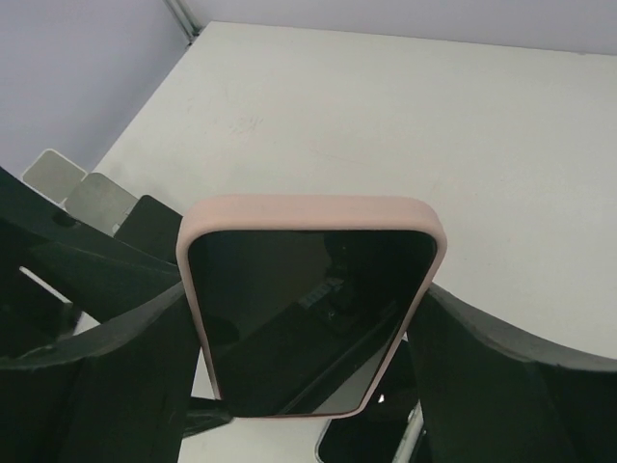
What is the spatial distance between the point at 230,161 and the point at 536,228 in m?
0.44

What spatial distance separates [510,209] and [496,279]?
8.9 cm

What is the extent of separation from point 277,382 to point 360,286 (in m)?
0.06

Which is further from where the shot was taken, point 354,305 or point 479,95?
point 479,95

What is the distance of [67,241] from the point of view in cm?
14.7

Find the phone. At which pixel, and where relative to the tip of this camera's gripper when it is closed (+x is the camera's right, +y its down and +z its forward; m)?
(311, 318), offset (0.002, 0.009, -0.026)

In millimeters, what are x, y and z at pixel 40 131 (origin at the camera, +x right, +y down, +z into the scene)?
(-485, -189, 670)

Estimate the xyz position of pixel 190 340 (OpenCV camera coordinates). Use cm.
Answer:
(-3.7, 3.2, 11.6)

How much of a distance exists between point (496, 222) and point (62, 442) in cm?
45.7

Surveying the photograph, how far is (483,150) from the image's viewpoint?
48.3cm

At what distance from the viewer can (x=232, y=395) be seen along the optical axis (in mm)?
152

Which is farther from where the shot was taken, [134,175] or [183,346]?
[134,175]

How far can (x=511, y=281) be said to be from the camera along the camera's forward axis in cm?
40.2

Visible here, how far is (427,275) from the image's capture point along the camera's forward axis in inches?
4.40

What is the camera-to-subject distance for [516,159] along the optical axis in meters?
0.46

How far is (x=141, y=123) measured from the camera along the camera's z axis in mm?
715

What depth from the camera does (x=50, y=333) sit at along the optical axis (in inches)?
6.37
